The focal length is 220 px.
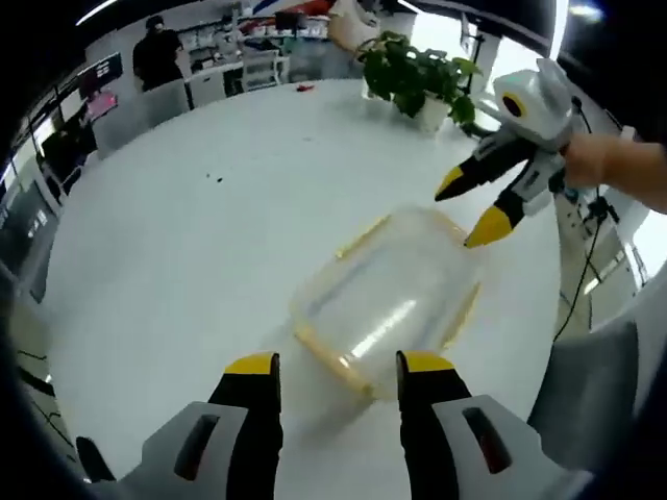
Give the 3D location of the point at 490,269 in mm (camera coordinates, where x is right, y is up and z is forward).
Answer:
(228, -27, 277)

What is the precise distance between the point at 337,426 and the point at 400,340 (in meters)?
0.11

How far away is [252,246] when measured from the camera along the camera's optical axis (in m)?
0.25

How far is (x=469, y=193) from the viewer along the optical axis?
1.274ft

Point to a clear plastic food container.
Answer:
[388, 297]

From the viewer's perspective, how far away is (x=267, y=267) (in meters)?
0.24

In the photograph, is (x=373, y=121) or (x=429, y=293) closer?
(x=429, y=293)

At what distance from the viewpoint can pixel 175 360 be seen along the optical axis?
0.516 ft

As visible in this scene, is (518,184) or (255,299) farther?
(255,299)

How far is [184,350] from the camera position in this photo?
0.547ft

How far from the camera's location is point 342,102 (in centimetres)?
62.9

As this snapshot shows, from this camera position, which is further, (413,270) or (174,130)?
(174,130)

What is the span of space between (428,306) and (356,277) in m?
0.09

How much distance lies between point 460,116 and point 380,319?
1.978ft

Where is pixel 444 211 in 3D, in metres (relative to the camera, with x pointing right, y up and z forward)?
(0.176, 0.065, 0.336)

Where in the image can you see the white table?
(188, 239)

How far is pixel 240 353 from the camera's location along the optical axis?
0.18m

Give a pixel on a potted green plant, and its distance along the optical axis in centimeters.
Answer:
(417,78), 40.8 centimeters

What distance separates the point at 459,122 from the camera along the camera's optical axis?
509 mm

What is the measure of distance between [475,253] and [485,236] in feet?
0.47
